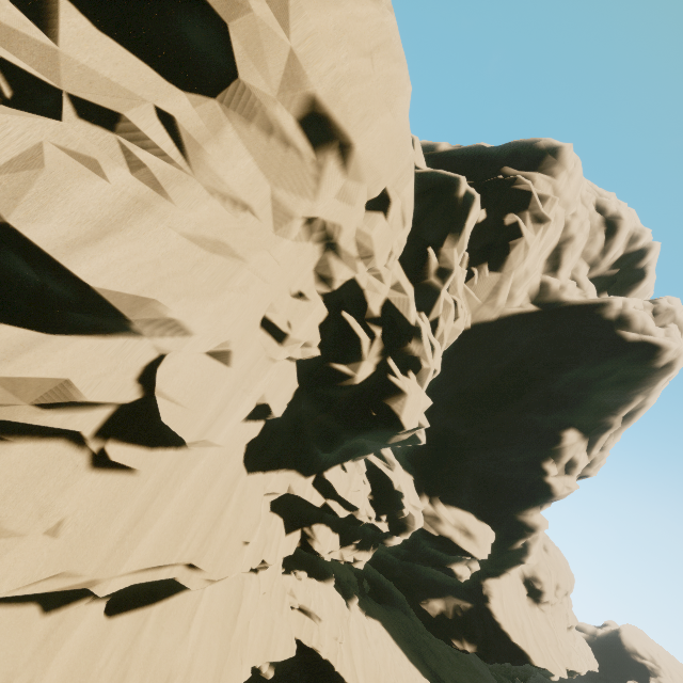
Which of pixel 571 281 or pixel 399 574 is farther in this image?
pixel 399 574

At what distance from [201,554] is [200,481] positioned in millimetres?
1786

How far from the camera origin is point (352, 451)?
16.4 m

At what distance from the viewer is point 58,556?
607 cm

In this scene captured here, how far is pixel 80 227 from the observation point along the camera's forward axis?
4.46 meters

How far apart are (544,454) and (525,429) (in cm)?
312

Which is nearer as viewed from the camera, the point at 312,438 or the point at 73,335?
the point at 73,335

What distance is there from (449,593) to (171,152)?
3660 cm

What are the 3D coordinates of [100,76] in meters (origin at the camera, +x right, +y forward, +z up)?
(-2.92, 4.15, 3.22)

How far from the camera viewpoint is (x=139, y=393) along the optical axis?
20.6 ft

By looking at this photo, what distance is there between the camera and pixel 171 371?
21.4 feet

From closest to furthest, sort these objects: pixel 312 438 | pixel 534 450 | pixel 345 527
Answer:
1. pixel 312 438
2. pixel 345 527
3. pixel 534 450

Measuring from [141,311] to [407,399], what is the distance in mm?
8888

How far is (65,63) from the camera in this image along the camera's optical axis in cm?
394

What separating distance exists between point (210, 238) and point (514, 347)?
23.6 metres

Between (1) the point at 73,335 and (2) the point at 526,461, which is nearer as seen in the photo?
(1) the point at 73,335

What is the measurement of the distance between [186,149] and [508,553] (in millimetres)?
36252

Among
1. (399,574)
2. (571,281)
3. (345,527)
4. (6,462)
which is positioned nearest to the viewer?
(6,462)

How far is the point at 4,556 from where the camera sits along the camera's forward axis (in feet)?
18.4

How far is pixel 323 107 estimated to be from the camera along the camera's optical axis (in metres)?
5.89

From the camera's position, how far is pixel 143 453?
7.09 m

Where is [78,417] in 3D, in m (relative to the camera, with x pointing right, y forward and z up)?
(-4.50, 5.84, -1.31)

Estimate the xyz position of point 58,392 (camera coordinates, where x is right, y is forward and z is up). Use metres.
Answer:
(-4.27, 5.15, -0.76)
